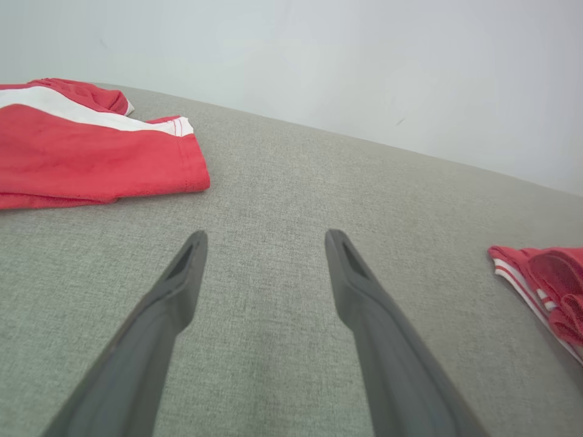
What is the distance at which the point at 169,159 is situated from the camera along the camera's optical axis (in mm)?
224

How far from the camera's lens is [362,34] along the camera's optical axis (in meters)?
0.517

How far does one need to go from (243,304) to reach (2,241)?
15.1 cm

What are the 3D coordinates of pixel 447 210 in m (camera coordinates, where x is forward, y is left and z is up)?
(0.304, -0.154, 0.007)

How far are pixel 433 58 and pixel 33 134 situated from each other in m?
0.603

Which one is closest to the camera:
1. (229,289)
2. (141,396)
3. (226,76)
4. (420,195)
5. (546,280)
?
(141,396)

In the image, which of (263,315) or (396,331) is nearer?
(396,331)

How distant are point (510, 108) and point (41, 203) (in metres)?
0.751

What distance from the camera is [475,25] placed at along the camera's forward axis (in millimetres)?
517

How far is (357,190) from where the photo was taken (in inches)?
11.29

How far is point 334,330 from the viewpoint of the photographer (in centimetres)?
17.0

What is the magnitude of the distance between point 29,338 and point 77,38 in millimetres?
591

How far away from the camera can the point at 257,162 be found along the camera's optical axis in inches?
11.19

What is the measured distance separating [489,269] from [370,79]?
43.2cm

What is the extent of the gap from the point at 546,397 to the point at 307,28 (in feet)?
1.831

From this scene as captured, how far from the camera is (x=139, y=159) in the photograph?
0.217 metres

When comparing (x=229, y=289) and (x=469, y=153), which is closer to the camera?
(x=229, y=289)

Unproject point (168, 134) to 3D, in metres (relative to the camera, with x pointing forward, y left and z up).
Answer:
(0.249, 0.107, 0.074)

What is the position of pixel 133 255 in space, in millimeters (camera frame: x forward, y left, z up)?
(170, 97, -22)

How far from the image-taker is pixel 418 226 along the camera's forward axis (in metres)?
0.265

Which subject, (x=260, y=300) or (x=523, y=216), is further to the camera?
(x=523, y=216)

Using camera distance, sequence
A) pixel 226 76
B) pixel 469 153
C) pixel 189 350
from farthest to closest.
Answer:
1. pixel 469 153
2. pixel 226 76
3. pixel 189 350

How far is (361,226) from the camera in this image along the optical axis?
9.61 inches
